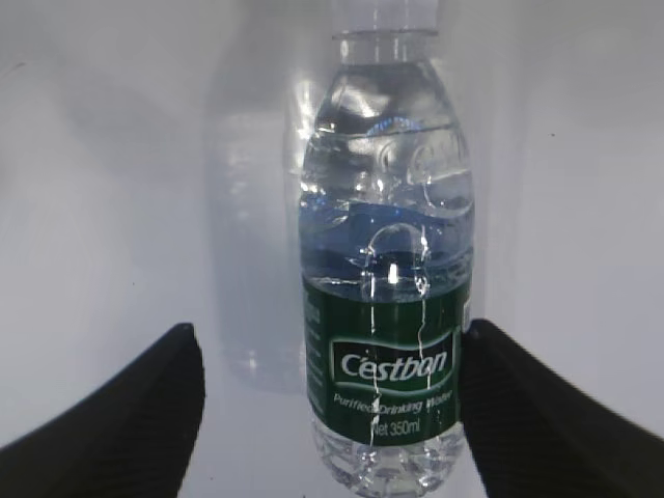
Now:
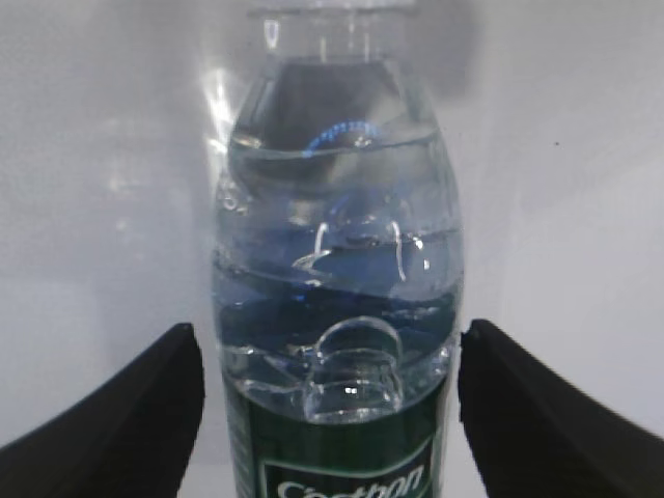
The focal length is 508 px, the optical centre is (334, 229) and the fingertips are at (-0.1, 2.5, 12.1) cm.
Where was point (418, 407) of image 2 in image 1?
[442, 301]
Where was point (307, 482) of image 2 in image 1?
[362, 353]
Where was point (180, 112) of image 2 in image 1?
[278, 111]
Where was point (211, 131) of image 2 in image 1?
[298, 123]
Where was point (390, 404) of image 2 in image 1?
[421, 292]
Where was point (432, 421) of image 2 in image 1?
[452, 318]
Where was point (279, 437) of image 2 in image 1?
[344, 318]
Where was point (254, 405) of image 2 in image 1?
[328, 295]
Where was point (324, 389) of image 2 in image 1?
[374, 277]
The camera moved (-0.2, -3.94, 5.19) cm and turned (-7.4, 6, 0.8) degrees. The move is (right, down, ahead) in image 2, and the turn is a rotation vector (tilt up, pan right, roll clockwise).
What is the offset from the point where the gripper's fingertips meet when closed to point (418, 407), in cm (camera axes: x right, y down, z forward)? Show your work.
In image 1: (442, 301)
Lens distortion: small
Without the rotation = (442, 301) rotated by (7.4, -6, -0.8) degrees = (387, 233)
Shift in y = 233 - 407 = -174 px
Pixels from centre = 233 - 229 = 4 px
Depth = (focal length * move down - pixels from centre * move ahead) / shift = (508 * (-3.94) - 4 * 5.19) / (-174) = (-2001.52 - 20.76) / (-174) = -2022.28 / (-174) = 11.6 cm
Right of the camera = (x - centre x) * depth / focal length = (418 - 334) * 11.6 / 508 = 1.9 cm
Down from the camera = (y - centre y) * depth / focal length = (407 - 229) * 11.6 / 508 = 4.1 cm
From the fingertips = (right, down, depth) - fingertips = (1.9, 4.1, 11.6) - (-0.1, 2.5, 12.1) = (2.0, 1.6, -0.5) cm
Between the fingers? maybe
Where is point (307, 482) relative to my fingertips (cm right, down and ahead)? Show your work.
In image 1: (362, 353)
Lens distortion: small
Without the rotation = (362, 353) rotated by (7.4, -6, -0.8) degrees = (310, 285)
Shift in y = 285 - 482 = -197 px
Pixels from centre = 285 - 229 = 56 px
Depth = (focal length * move down - pixels from centre * move ahead) / shift = (508 * (-3.94) - 56 * 5.19) / (-197) = (-2001.52 - 290.64) / (-197) = -2292.16 / (-197) = 11.6 cm
Right of the camera = (x - centre x) * depth / focal length = (307 - 334) * 11.6 / 508 = -0.6 cm
Down from the camera = (y - centre y) * depth / focal length = (482 - 229) * 11.6 / 508 = 5.8 cm
From the fingertips = (right, down, depth) - fingertips = (-0.6, 5.8, 11.6) - (-0.1, 2.5, 12.1) = (-0.5, 3.3, -0.5) cm
Between the fingers? no
